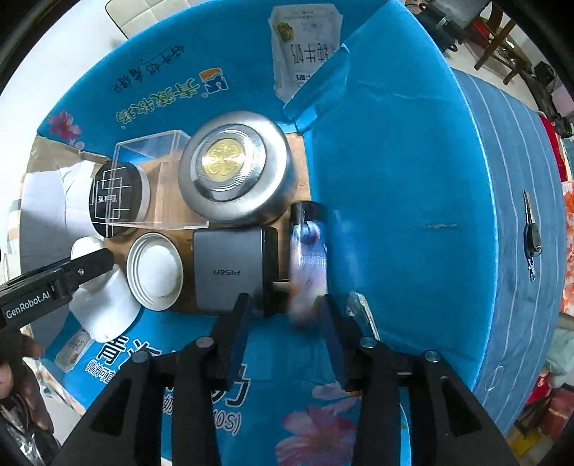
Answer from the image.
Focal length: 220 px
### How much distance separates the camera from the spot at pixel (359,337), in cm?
8.3 cm

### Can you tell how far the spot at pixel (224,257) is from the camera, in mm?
137 mm

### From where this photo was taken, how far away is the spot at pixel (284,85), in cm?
12.3 cm

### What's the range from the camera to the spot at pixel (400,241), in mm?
88 mm

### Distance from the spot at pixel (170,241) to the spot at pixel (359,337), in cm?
14.1 cm

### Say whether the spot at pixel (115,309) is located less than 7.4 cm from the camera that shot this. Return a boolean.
false

